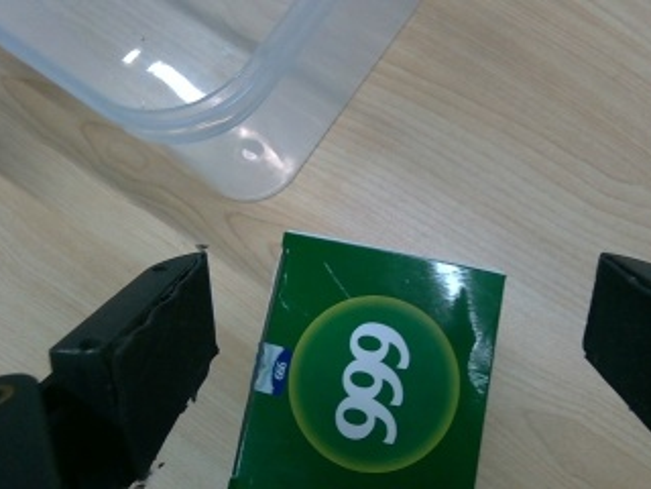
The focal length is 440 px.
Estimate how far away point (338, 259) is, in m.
0.145
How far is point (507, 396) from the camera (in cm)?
21.1
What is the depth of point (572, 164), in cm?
23.1
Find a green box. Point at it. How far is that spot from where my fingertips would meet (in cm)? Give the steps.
Where the fingertips would meet: pixel (394, 270), depth ≈ 11.2 cm
Green box: pixel (371, 392), depth ≈ 13.8 cm
Ahead = object depth − fingertip depth = 13.8 − 11.2 = 2.6 cm
Right of the fingertips ≈ -0.5 cm
Down from the fingertips ≈ 4.0 cm
Straight-line distance = √(ahead² + right² + down²) = √(2.6² + (-0.5)² + 4.0²) = 4.8 cm
